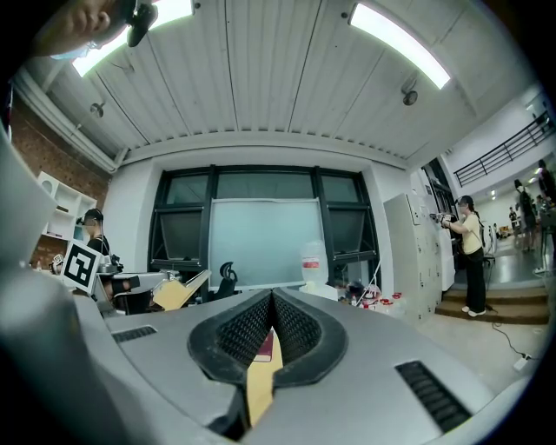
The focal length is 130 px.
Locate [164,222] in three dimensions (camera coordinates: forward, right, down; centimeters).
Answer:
(161.2, -167.1, -3.1)

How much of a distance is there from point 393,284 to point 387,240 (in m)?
0.649

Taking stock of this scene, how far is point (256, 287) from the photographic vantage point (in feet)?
5.241

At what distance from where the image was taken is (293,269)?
1.703 m

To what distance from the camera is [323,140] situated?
5.617ft

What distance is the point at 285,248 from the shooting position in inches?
68.80

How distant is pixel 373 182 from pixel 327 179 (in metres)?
0.765

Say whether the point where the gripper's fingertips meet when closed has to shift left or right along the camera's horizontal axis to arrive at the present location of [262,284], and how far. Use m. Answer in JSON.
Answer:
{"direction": "left", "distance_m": 0.176}

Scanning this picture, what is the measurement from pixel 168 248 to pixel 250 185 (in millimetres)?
1562

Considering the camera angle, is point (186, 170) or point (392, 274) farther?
point (186, 170)

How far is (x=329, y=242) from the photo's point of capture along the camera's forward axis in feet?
5.666

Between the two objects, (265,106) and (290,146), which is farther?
(290,146)

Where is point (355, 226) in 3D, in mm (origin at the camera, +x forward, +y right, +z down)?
(1996, 1310, 39)

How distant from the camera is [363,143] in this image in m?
1.761

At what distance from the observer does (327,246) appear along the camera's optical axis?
67.59 inches

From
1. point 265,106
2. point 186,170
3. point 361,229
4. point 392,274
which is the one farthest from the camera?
point 361,229

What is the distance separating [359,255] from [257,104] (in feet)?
7.872

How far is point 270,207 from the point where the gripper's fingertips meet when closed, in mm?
1755

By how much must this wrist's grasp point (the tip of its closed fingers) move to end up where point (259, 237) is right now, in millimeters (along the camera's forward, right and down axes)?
(1625, -227, 129)

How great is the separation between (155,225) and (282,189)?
1.988m

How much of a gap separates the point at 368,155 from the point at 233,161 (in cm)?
221.5

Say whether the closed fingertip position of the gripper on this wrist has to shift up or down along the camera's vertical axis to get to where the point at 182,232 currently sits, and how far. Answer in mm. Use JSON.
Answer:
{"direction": "down", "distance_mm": 67}

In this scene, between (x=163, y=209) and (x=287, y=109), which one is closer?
(x=287, y=109)

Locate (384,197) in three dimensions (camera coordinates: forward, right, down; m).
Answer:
(1.710, 1.689, -0.415)

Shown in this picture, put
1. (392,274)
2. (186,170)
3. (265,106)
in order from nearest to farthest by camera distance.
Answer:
(265,106) → (392,274) → (186,170)

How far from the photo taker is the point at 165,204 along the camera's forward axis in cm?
156.7

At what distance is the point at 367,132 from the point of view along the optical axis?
1.517m
